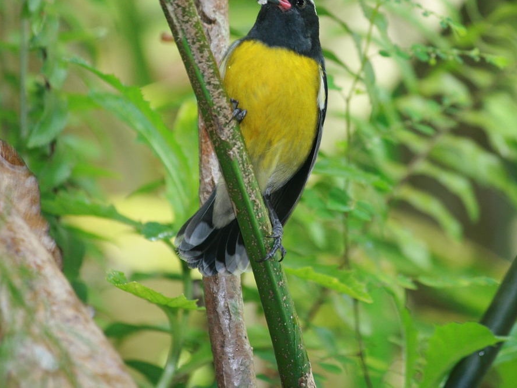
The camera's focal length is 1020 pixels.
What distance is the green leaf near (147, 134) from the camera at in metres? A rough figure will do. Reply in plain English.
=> Roughly 0.33 m.
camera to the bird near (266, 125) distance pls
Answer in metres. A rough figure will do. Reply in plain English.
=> That's 0.36 m.
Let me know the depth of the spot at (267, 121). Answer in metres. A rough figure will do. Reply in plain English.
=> 0.36 m, roughly.
